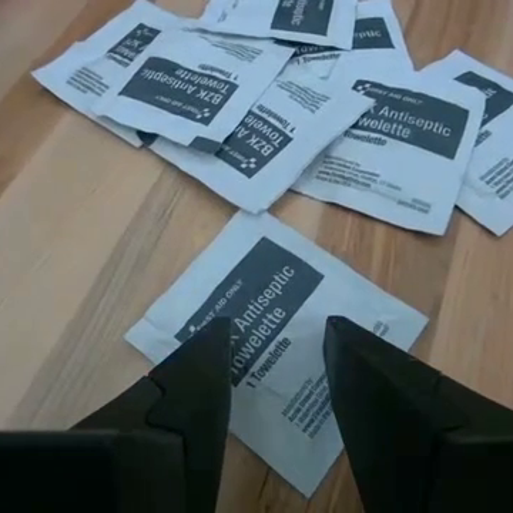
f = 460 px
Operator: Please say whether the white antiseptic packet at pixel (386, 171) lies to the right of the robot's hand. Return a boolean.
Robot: true
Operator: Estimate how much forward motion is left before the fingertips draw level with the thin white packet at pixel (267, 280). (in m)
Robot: Estimated 0.011 meters.
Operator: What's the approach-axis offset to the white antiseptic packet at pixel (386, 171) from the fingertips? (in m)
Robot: Approximately 0.032 meters.
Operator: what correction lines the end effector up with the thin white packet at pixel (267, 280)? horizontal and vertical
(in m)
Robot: You'd go 0.003 meters left and 0.011 meters up.
